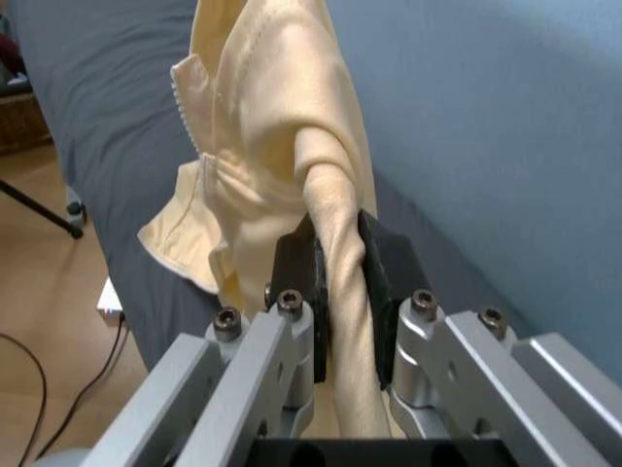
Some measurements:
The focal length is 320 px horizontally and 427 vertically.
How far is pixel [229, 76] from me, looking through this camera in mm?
156 mm.

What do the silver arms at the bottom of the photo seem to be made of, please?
Metal

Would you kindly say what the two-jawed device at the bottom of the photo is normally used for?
Gripping and holding objects

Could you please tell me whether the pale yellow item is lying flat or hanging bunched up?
Bunched up

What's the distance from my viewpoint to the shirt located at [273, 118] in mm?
141 mm.

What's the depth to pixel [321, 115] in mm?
132 mm.

